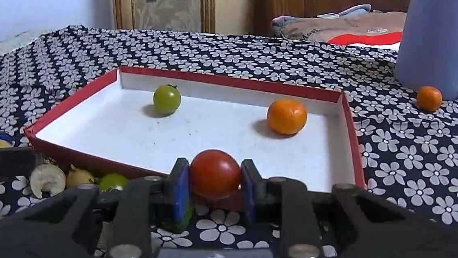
Q: Would the gripper, opening to 20 millimetres, be wide enough for the green tomato seen at (165, 97)? Return a boolean.
A: false
Q: Which 3D move takes the smaller orange seen at (428, 99) to the green tomato seen at (165, 97), stated as camera left/right, up/down and forward/back distances? Report lengths in millimeters.
A: 379 millimetres to the left / 5 millimetres up / 10 millimetres back
Q: Within the camera frame, is the blue jug seen at (437, 49) situated up or down from the green tomato seen at (165, 97)?
A: up
Q: When the blue jug seen at (437, 49) is moved to the green tomato seen at (165, 97), does it go right or left in the photo?
A: left
